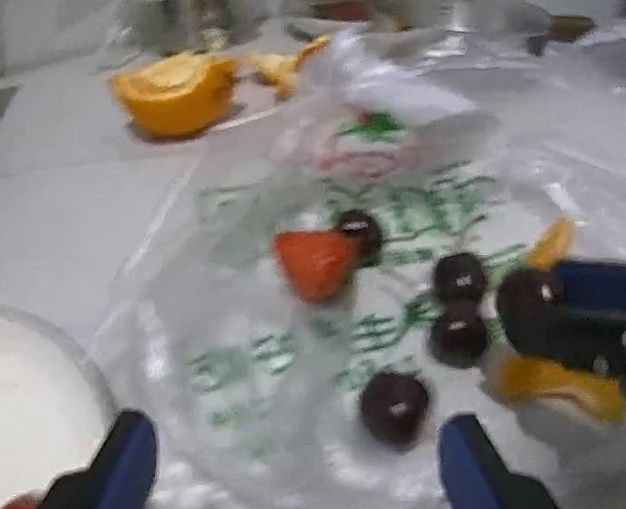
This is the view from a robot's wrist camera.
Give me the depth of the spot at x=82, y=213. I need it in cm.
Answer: 32.7 centimeters
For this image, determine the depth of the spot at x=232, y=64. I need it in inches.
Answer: 15.0 inches
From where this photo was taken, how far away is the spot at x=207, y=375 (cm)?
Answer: 22.5 centimeters
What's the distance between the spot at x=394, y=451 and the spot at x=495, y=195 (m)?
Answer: 0.178 meters
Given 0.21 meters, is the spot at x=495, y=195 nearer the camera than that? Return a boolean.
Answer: false
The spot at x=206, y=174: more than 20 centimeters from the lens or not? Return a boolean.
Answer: true
